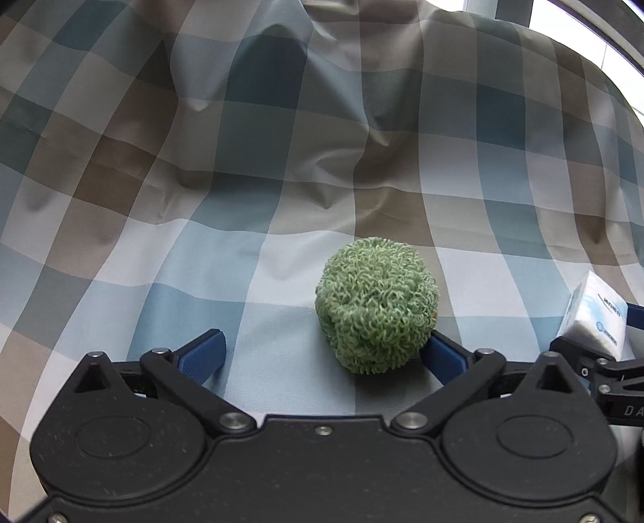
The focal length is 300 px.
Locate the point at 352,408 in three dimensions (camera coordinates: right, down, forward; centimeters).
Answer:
(1.3, 6.9, 12.9)

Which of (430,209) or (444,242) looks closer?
(444,242)

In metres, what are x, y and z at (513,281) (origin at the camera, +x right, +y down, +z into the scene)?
(0.142, 0.015, 0.194)

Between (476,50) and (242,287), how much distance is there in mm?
313

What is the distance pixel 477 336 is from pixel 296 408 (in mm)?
113

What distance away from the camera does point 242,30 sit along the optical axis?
196mm

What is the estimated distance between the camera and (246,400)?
127 millimetres

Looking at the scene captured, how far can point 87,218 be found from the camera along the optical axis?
0.19 metres

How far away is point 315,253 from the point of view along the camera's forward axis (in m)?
0.20

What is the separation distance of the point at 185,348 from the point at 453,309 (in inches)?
6.01

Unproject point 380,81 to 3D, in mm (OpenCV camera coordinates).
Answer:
(51, -168, 238)

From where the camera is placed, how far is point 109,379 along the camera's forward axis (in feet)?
0.22

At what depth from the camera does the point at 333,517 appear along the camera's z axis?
0.115ft

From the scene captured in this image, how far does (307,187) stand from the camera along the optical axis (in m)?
0.24

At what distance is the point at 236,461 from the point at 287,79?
252mm

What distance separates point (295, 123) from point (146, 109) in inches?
5.68

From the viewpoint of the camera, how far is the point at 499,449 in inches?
1.75

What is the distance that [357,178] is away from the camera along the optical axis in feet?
0.83

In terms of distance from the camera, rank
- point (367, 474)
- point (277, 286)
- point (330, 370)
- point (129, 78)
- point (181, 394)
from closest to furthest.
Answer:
point (367, 474) < point (181, 394) < point (330, 370) < point (277, 286) < point (129, 78)

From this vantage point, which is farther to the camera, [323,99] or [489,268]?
[323,99]

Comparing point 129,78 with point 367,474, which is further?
point 129,78

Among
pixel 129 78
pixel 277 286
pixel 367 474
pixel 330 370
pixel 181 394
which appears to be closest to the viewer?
pixel 367 474

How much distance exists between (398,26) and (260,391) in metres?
0.33
